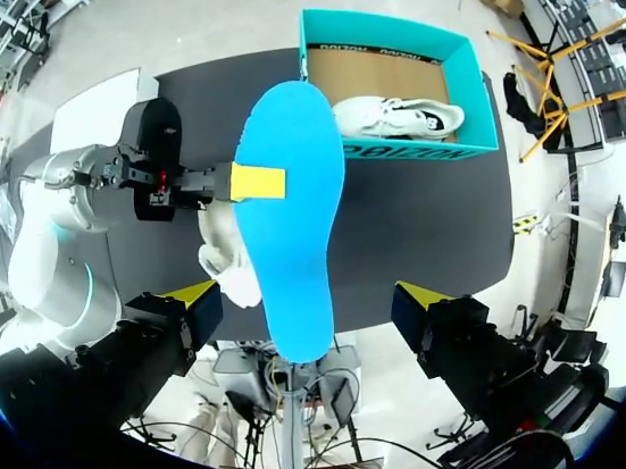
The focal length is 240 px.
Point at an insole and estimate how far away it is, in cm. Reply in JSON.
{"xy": [290, 132], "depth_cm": 18.8}
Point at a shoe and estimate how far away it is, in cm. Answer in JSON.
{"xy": [364, 115], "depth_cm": 44.2}
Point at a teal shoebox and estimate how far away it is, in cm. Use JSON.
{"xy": [353, 52], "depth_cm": 51.1}
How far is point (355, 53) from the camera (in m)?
0.51
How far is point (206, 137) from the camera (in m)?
0.51
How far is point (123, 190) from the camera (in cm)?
14.9
